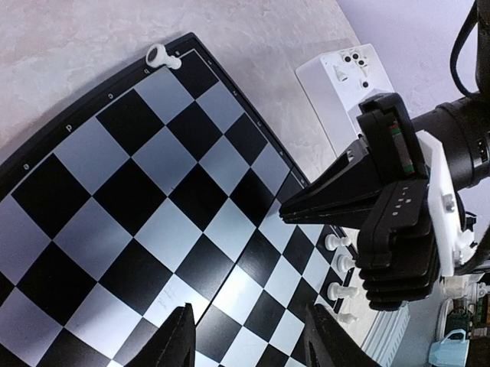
<question>left or right of the gripper, the cream-white pawn at (157,56)?</question>
<answer>left</answer>
<question>left or right of the gripper, the board at (140,202)?</question>
<answer>left</answer>
<question>left or right of the gripper, the white pawn at (335,292)?</question>
<answer>right</answer>
<question>Relative to the claw's center line in the wrist camera, how far up or down is the cream-white pawn at (157,56)? In cm, please. No need to be exact.</question>
<answer>up by 9 centimeters</answer>
<question>Does the TCP fall short of the cream-white pawn at (157,56) after 28 centimeters along its heading? Answer yes or no.</question>
<answer>no</answer>
<question>Tell me how much farther the gripper must advance to line up with the board at (140,202). In cm, please. No need to be exact.</question>
<answer>6 centimeters</answer>
<question>Does pointing the jaws straight at the board at (140,202) require an upward or a downward shift in the gripper camera image?</question>
<answer>up</answer>
